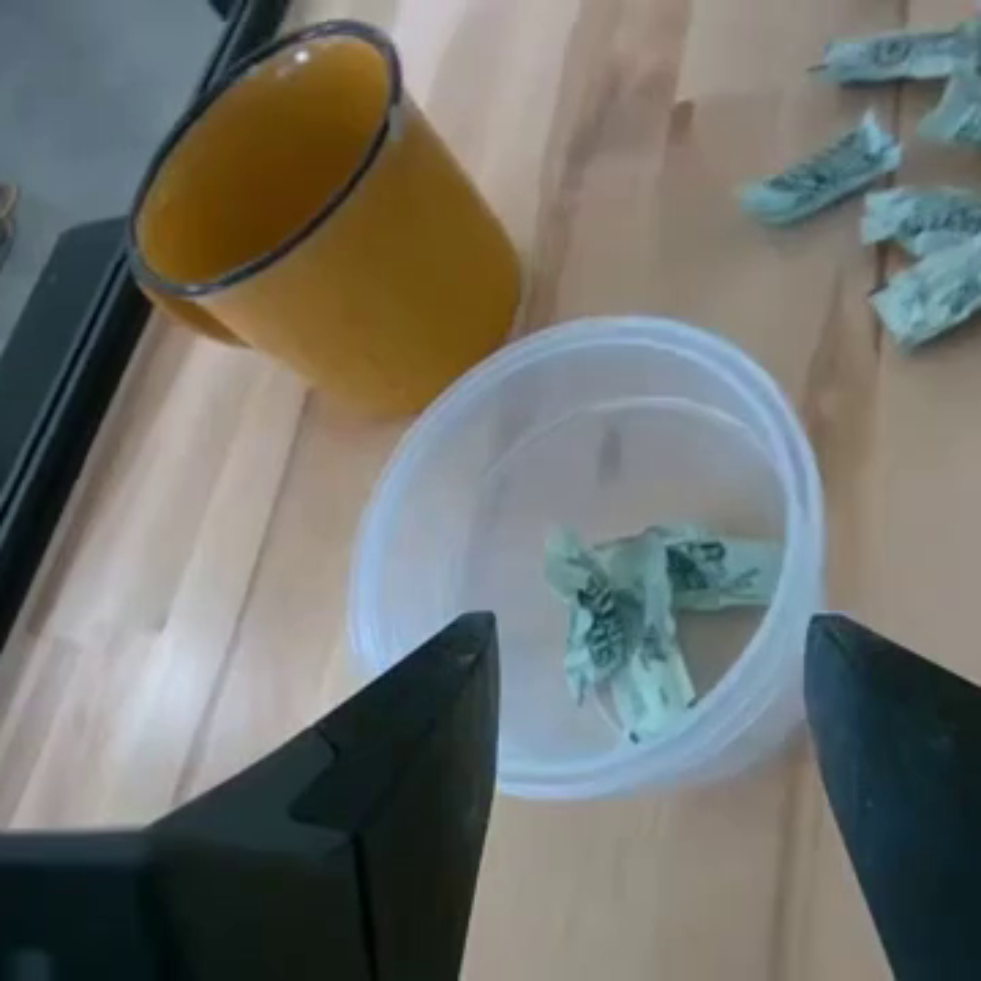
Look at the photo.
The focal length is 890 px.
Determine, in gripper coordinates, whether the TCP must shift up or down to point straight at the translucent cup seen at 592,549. Down
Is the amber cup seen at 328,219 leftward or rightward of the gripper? Left
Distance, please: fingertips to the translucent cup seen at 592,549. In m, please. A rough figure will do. 0.15 m
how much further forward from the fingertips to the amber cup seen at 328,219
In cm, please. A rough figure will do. 17 cm
